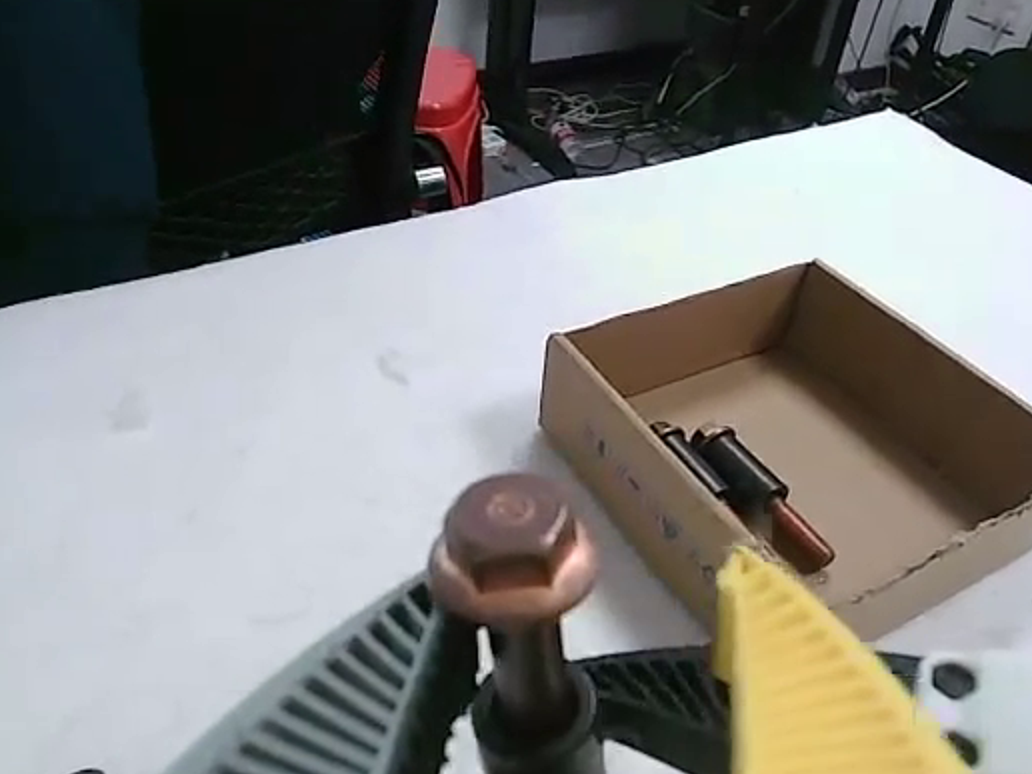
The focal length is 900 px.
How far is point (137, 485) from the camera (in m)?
0.358
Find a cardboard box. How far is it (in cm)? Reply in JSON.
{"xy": [925, 471], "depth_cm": 39.2}
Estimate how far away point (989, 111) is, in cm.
177.3
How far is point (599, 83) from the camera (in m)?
2.812
